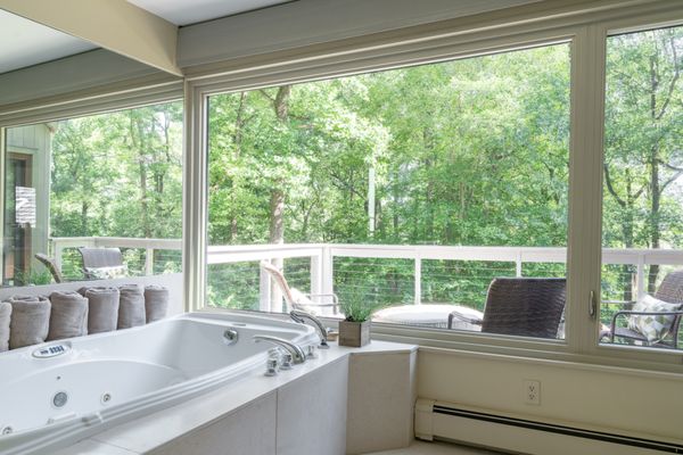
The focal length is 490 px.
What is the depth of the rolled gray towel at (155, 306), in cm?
306.4
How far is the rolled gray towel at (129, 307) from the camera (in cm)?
287.1
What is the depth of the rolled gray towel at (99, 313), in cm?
268.6
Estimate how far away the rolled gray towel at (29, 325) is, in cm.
231.2
